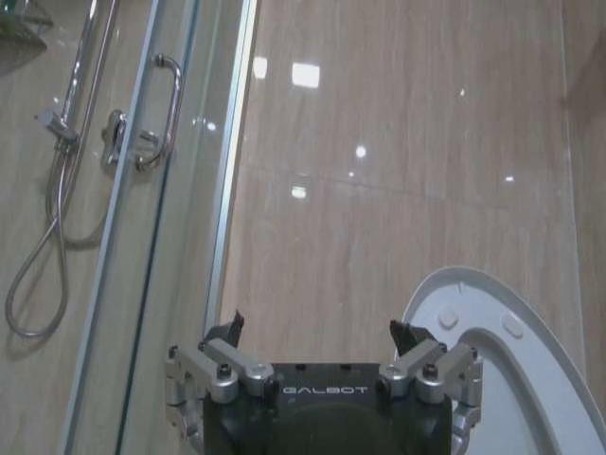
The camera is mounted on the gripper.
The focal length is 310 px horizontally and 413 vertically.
Operator: In this picture, how far from the camera is the point at x=37, y=261?
Robot: 0.807 m
Operator: What's nearer the camera in this picture, the point at x=575, y=407 or the point at x=414, y=66?
Robot: the point at x=575, y=407
Operator: Tell me whether the point at x=543, y=188 is closer to the camera than the point at x=63, y=263. Yes or no?
Robot: no
Operator: The point at x=515, y=21 nearer to the lens than the point at x=56, y=397? Yes or no?
Robot: no
Operator: What is the distance between the point at x=575, y=407 and the point at x=543, y=188, measured point to point?
Robot: 0.584 m
